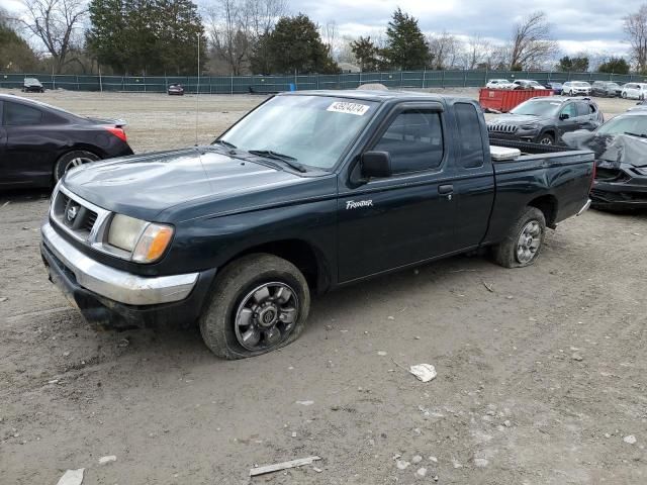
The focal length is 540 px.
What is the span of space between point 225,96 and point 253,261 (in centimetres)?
5309

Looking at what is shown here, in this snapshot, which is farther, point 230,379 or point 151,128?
point 151,128

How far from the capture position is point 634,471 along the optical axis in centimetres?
285

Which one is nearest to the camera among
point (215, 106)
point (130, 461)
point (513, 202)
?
point (130, 461)

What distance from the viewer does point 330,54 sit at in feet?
256

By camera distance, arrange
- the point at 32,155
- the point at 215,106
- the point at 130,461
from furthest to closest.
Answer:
the point at 215,106
the point at 32,155
the point at 130,461

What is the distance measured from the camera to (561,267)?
19.8 ft

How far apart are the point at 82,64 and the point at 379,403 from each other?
85.3 m

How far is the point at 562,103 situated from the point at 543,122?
1483 millimetres

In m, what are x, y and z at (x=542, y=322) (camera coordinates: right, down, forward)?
(1.85, 0.68, 4.57)

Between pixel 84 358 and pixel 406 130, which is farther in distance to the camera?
pixel 406 130

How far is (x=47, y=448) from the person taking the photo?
284 centimetres

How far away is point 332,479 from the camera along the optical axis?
106 inches

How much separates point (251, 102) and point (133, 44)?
33.0 m

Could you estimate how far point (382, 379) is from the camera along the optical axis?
3600mm

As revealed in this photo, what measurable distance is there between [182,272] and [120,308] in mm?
412

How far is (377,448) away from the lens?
2.94 metres

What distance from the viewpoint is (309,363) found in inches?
148

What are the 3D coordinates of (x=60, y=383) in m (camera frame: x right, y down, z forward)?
(-1.65, 0.88, 3.38)

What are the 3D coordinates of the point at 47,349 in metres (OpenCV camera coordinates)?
(-1.93, 0.74, 3.77)

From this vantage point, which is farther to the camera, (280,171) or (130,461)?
(280,171)

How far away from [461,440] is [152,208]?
222cm

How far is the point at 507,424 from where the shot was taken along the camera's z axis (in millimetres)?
3184
